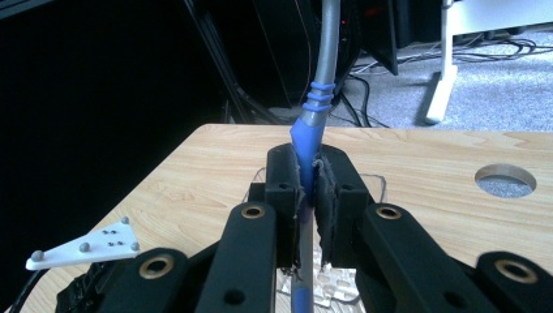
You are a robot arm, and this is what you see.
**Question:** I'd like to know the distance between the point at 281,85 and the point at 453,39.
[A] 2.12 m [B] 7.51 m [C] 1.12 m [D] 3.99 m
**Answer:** [C]

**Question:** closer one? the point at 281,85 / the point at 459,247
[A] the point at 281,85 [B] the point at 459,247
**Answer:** [B]

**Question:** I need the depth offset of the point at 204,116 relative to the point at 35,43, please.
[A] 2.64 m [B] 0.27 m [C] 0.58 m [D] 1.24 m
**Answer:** [C]

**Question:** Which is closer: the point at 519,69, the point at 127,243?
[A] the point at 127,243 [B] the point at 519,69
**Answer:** [A]

